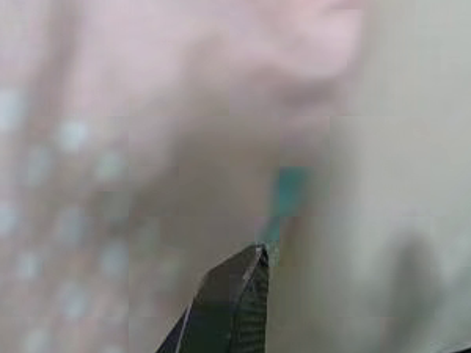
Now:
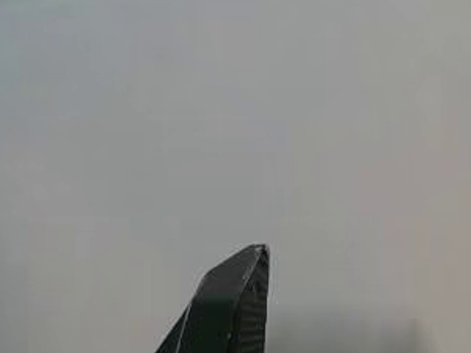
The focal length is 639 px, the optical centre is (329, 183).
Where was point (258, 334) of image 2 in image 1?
on the gripper
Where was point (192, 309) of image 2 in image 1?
on the gripper
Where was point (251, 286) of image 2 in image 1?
on the gripper
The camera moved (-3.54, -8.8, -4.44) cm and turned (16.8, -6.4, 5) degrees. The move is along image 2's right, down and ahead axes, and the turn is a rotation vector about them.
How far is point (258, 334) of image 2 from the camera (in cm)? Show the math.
Same point in image 1: it moves with the camera, so can't triangulate
Depth ≈ 9.7 cm
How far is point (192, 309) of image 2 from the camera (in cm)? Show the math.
Same point in image 1: it moves with the camera, so can't triangulate
Depth ≈ 8.4 cm
